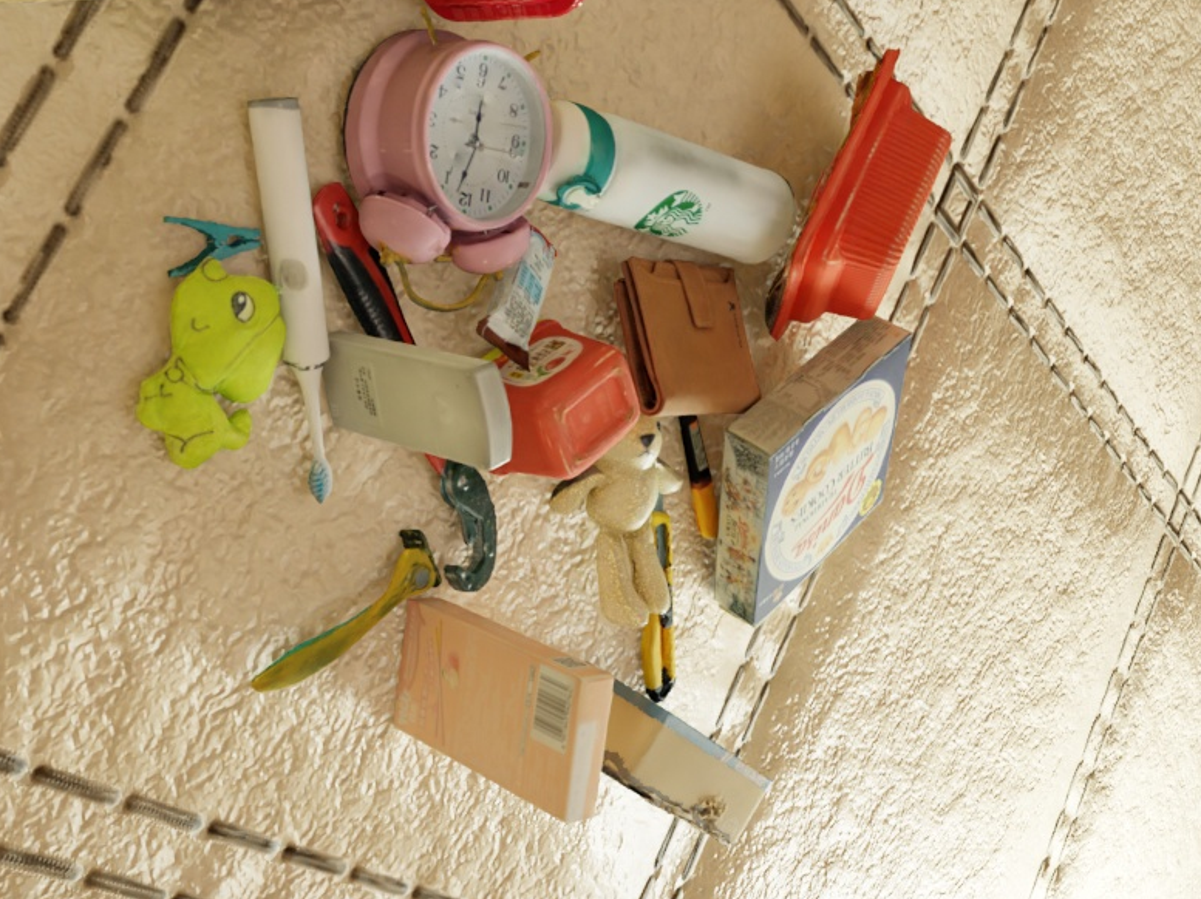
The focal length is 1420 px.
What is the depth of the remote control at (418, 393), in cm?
75.2
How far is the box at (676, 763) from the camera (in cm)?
99.7
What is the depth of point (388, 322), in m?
0.819
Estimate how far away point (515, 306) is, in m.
0.836
